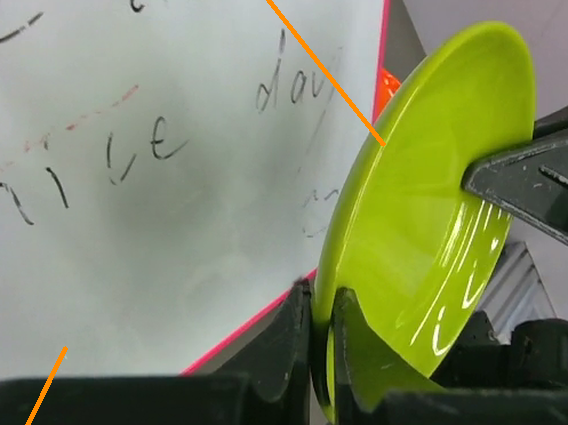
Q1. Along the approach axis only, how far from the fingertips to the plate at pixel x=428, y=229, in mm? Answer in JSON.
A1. {"estimate_mm": 50}

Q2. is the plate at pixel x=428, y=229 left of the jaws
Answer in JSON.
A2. {"estimate": false}

